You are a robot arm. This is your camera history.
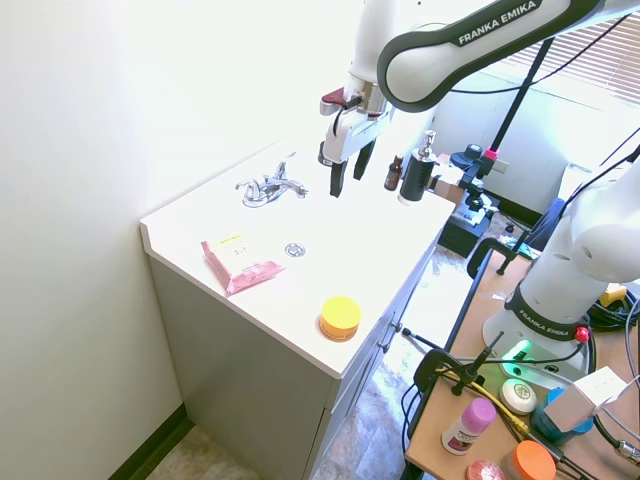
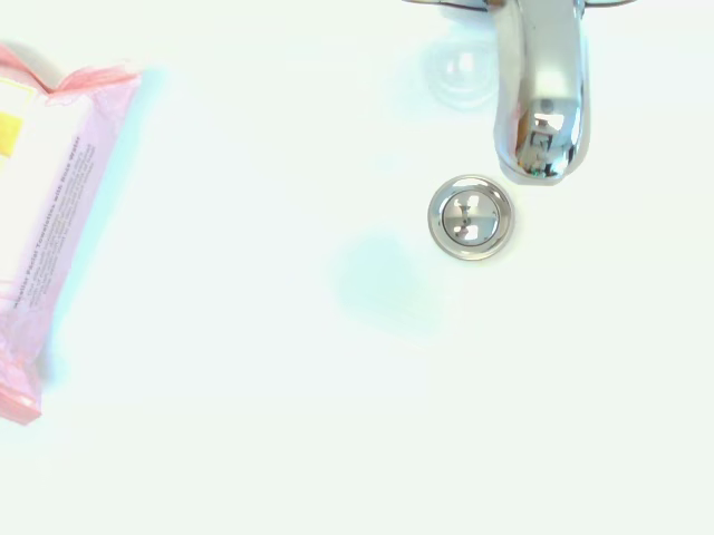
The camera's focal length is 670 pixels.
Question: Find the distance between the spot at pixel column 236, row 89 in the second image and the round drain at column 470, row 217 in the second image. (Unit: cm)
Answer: 18.4 cm

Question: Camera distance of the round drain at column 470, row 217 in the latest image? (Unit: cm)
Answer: 43.8 cm

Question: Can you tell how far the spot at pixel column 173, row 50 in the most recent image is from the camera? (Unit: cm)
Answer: 46.7 cm

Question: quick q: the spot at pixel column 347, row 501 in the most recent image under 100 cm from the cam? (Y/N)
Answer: Y

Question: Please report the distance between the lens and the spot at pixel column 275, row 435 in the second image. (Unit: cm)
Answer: 44.0 cm

